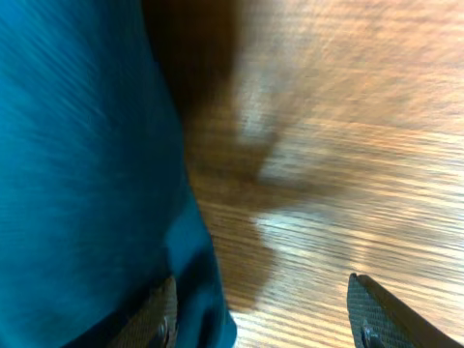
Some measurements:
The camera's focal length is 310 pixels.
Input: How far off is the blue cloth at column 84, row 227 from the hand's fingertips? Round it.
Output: 5 cm.
